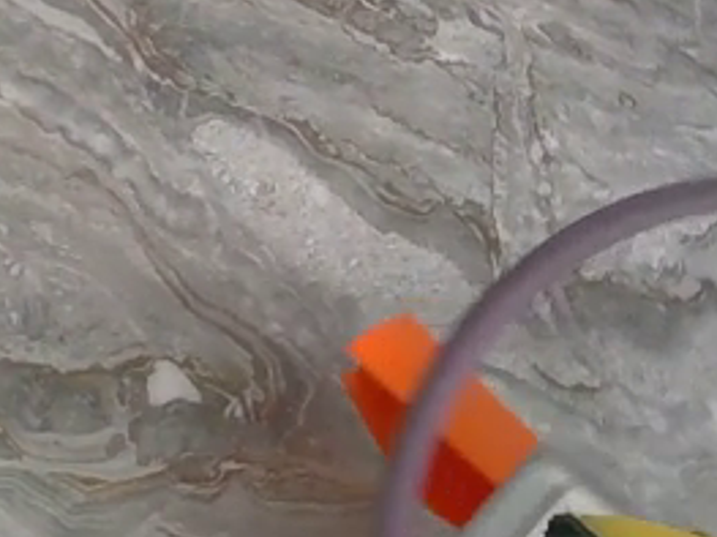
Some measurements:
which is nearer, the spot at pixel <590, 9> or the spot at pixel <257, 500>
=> the spot at pixel <257, 500>
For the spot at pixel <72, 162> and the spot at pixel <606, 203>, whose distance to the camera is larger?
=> the spot at pixel <606, 203>
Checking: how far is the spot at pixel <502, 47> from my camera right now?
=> 62.1 centimeters
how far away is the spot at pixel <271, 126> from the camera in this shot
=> 49.1 centimeters
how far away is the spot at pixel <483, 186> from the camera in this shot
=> 55.6 centimeters
